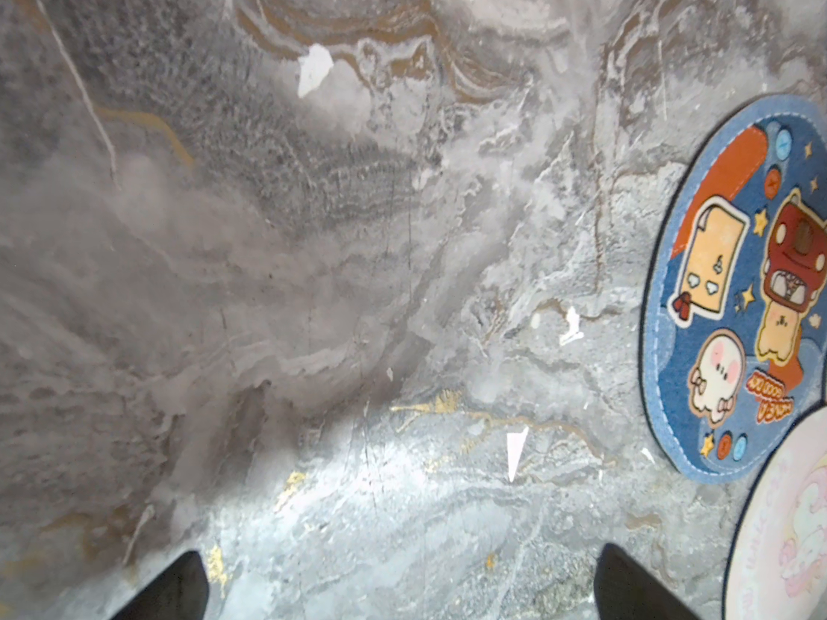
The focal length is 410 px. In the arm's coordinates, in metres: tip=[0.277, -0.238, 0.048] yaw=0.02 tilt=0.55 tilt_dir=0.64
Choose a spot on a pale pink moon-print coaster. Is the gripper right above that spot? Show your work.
Pale pink moon-print coaster: at (802, 502)
Going straight down, the gripper lands at: (355, 490)
Offset right in the image ~ 0.310 m
Offset up in the image ~ -0.083 m
Image right, in the arm's axes = (cos(yaw), sin(yaw)) = (cos(0.02), sin(0.02)) = (1.000, 0.020)
Image up, in the arm's axes = (-sin(yaw), cos(yaw)) = (-0.020, 1.000)
Move = offset right * image right + offset up * image up = 0.310 * (1.000, 0.020) + (-0.083) * (-0.020, 1.000) = (0.312, -0.077) m
Goal = tip + move = (0.277, -0.238) + (0.312, -0.077) = (0.589, -0.315) m
Distance to move = sqrt(0.312**2 + (-0.077)**2) = 0.321 m
Lined up (within 0.02 m)? 0.321 >= 0.02, so no
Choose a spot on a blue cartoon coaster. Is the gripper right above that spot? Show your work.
Blue cartoon coaster: at (742, 302)
Going straight down, the gripper lands at: (355, 490)
Offset right in the image ~ 0.200 m
Offset up in the image ~ 0.046 m
Image right, in the arm's axes = (cos(yaw), sin(yaw)) = (cos(0.02), sin(0.02)) = (1.000, 0.020)
Image up, in the arm's axes = (-sin(yaw), cos(yaw)) = (-0.020, 1.000)
Move = offset right * image right + offset up * image up = 0.200 * (1.000, 0.020) + 0.046 * (-0.020, 1.000) = (0.199, 0.050) m
Goal = tip + move = (0.277, -0.238) + (0.199, 0.050) = (0.476, -0.188) m
Distance to move = sqrt(0.199**2 + 0.050**2) = 0.205 m
Lined up (within 0.02 m)? 0.205 >= 0.02, so no
